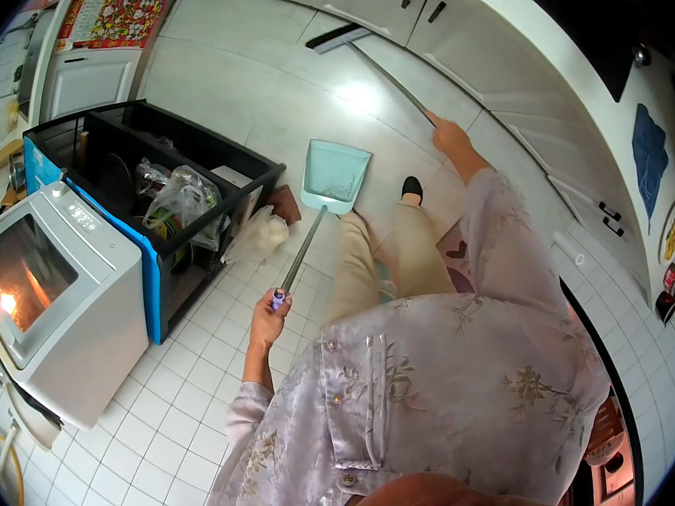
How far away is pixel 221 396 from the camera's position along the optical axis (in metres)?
0.659

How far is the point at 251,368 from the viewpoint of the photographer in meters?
0.413

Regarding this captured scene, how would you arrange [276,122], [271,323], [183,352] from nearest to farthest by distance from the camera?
[271,323] → [183,352] → [276,122]

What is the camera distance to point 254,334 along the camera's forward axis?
446mm

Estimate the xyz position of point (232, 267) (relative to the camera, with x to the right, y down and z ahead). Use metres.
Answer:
(-0.464, 0.061, 1.088)

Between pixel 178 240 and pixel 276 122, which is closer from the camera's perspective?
pixel 178 240

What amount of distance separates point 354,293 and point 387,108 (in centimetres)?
76.2

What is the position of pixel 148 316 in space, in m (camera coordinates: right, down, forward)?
(-0.504, 0.166, 0.543)

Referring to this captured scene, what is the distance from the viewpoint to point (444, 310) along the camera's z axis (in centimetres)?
26.4

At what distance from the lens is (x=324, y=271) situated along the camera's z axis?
139.7 cm

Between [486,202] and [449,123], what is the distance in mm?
279

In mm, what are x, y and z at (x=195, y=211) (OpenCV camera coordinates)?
(-406, -123, 658)

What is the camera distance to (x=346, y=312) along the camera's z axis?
70.5 centimetres

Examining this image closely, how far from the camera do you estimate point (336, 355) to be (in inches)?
11.21

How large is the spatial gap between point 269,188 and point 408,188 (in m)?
0.612

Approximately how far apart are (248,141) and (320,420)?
1154 millimetres

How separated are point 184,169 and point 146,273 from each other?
399mm

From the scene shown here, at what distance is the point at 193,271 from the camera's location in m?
0.924

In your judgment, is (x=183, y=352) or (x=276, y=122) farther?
(x=276, y=122)

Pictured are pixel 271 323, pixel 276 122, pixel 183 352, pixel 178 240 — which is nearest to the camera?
pixel 271 323

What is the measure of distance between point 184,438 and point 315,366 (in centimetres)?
59.7

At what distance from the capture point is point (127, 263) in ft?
1.295
